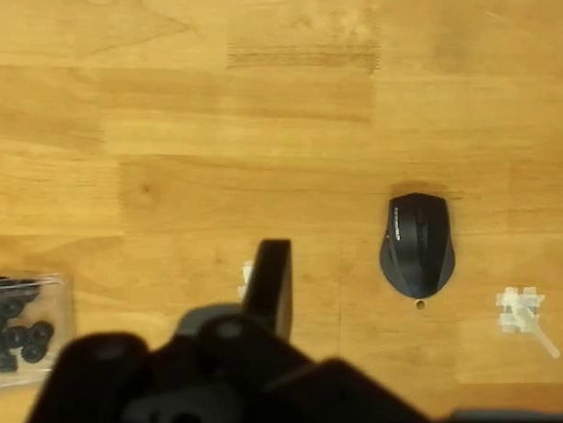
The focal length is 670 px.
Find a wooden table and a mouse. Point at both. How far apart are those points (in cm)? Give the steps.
Wooden table: pixel (301, 103), depth ≈ 60.8 cm
Mouse: pixel (419, 245), depth ≈ 60.8 cm
Difference in the image plane ≈ 16.7 cm
Depth difference = 60.8 - 60.8 = 0.0 cm
Straight-line distance = √(difference in the image plane² + depth difference²) = √(16.7² + 0.0²) = 16.7 cm
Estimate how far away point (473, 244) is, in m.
0.649
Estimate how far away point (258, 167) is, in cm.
61.9
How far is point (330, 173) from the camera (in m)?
0.624
